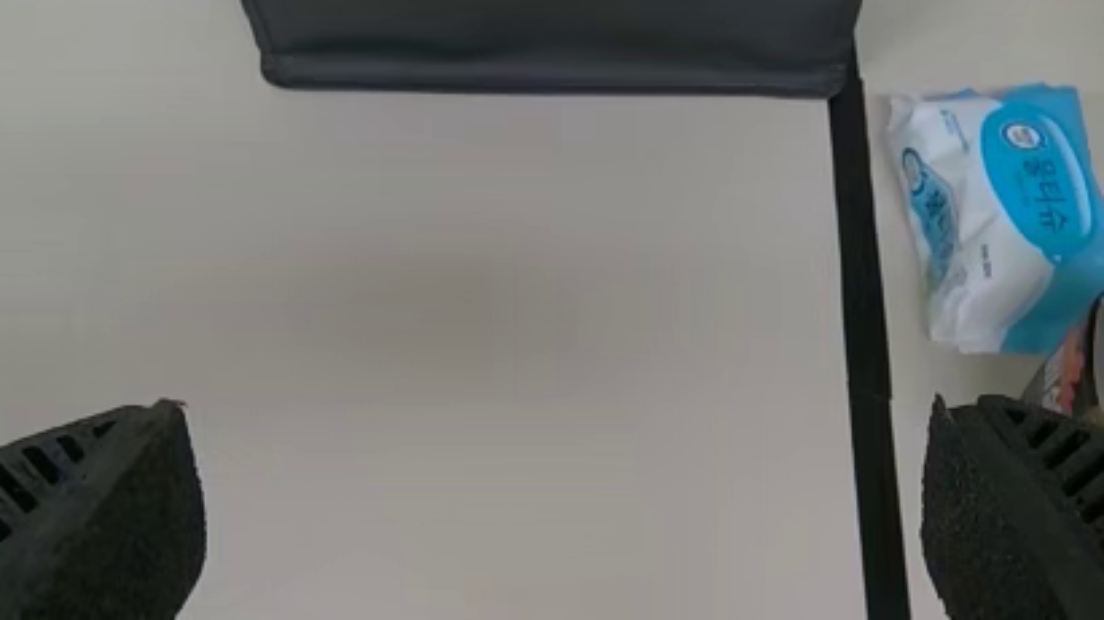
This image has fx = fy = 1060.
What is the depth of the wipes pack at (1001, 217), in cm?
45.7
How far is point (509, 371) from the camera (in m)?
0.472
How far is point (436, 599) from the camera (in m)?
0.429
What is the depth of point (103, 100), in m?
0.530
